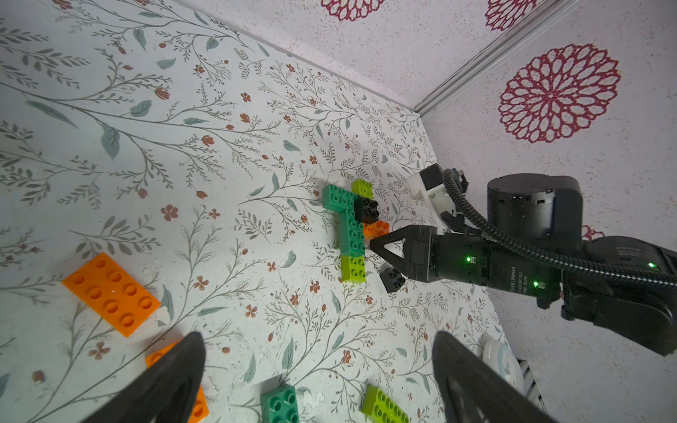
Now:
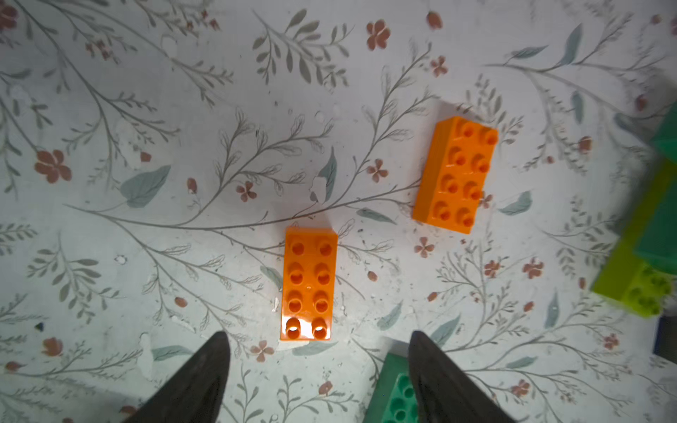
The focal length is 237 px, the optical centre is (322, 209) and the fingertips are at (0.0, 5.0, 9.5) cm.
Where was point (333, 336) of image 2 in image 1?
[215, 414]
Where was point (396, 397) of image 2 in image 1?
[275, 417]
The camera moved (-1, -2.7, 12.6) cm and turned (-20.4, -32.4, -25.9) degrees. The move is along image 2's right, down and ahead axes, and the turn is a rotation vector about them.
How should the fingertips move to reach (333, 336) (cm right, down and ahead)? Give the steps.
Same point in image 1: (215, 414)
Lens distortion: small
With the camera's turn undone = (215, 414) rotated by (20.4, 32.4, 25.9) degrees = (318, 262)
Shift in y = 262 − 336 = -74 px
Pixels from centre = 262 − 209 = 53 px
Depth = (focal length × move down − pixels from centre × move ahead) ÷ shift = (237 × (-2.7) − 53 × 12.6) ÷ (-74) = (-639.9 − 667.8) ÷ (-74) = -1307.7 ÷ (-74) = 17.7 cm
Right of the camera ≈ 0.9 cm
Down from the camera ≈ 8.9 cm
Offset = (right, down, depth) − fingertips = (0.9, 8.9, 17.7) − (0.0, 5.0, 9.5) = (0.9, 3.9, 8.2) cm
Between the fingers? no
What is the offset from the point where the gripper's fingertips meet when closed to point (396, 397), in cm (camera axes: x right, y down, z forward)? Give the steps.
Same point in image 1: (275, 417)
Lens distortion: small
With the camera's turn undone = (275, 417) rotated by (20.4, 32.4, 25.9) degrees = (352, 292)
Shift in y = 292 − 397 = -105 px
Pixels from centre = 292 − 209 = 83 px
Depth = (focal length × move down − pixels from centre × move ahead) ÷ shift = (237 × (-2.7) − 83 × 12.6) ÷ (-105) = (-639.9 − 1045.8) ÷ (-105) = -1685.7 ÷ (-105) = 16.1 cm
Right of the camera ≈ 5.1 cm
Down from the camera ≈ 12.0 cm
Offset = (right, down, depth) − fingertips = (5.1, 12.0, 16.1) − (0.0, 5.0, 9.5) = (5.1, 7.0, 6.6) cm
Between the fingers? no
